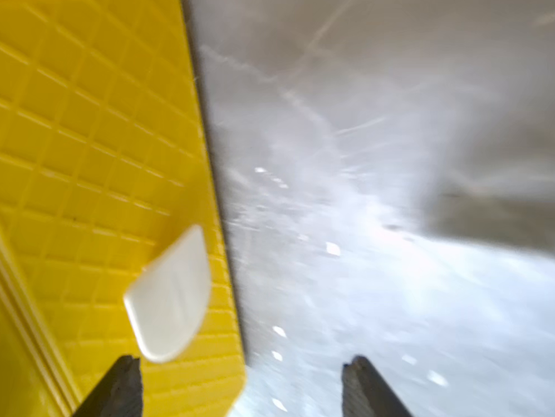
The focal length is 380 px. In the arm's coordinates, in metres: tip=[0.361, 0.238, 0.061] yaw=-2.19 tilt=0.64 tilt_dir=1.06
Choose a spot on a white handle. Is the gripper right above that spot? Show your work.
White handle: pixel (168, 296)
Where the gripper would land: (327, 251)
Error right in the image ≈ -0.036 m
Error up in the image ≈ -0.008 m
Image right, in the arm's axes = (cos(yaw), sin(yaw)) = (cos(-2.19), sin(-2.19)) = (-0.580, -0.814)
Image up, in the arm's axes = (-sin(yaw), cos(yaw)) = (0.814, -0.580)
Move = error right × image right + error up × image up = -0.036 × (-0.580, -0.814) + (-0.008) × (0.814, -0.580) = (0.014, 0.034) m
New position = tip + move = (0.361, 0.238) + (0.014, 0.034) = (0.375, 0.272) m
Distance to move = √(0.014² + 0.034²) = 0.037 m
Lined up (within 0.02 m)? 0.037 ≥ 0.02, so no
